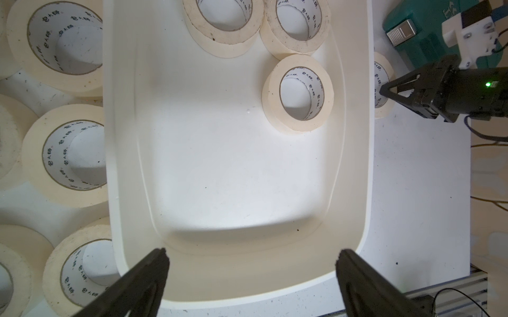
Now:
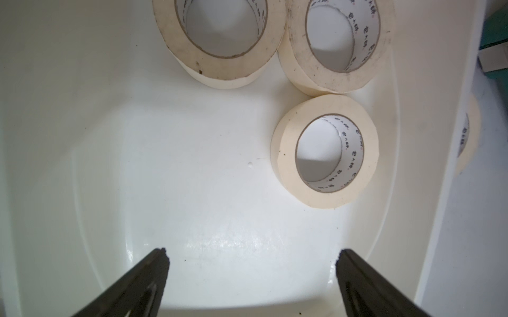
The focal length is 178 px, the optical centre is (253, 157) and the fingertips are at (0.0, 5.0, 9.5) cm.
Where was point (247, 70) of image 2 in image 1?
[243, 38]
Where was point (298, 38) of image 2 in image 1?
[272, 20]
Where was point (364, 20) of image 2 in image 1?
[312, 11]
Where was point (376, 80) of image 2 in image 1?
[325, 49]
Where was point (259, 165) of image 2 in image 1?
[255, 111]
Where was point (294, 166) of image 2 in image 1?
[280, 101]
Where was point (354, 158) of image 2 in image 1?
[319, 99]
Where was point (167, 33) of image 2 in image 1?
[191, 15]
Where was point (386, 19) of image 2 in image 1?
[324, 9]
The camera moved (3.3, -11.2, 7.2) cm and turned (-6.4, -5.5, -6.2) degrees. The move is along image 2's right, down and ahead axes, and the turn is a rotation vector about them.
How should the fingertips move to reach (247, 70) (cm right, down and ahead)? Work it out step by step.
Same point in image 1: (243, 38)
Lens distortion: small, but non-square pixels can throw off triangulation
Depth by eye ≈ 16.5 cm
Right of the camera ≈ -0.5 cm
Down from the camera ≈ -7.6 cm
Offset = (right, down, depth) − fingertips = (-0.5, -7.6, 16.5) − (0.0, 5.0, 9.5) = (-0.5, -12.6, 7.0) cm
Between the fingers? no
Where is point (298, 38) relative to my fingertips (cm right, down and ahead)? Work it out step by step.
Same point in image 1: (272, 20)
Lens distortion: small, but non-square pixels can throw off triangulation
Depth by eye ≈ 17.0 cm
Right of the camera ≈ 4.3 cm
Down from the camera ≈ -10.7 cm
Offset = (right, down, depth) − fingertips = (4.3, -10.7, 17.0) − (0.0, 5.0, 9.5) = (4.3, -15.7, 7.5) cm
Between the fingers? no
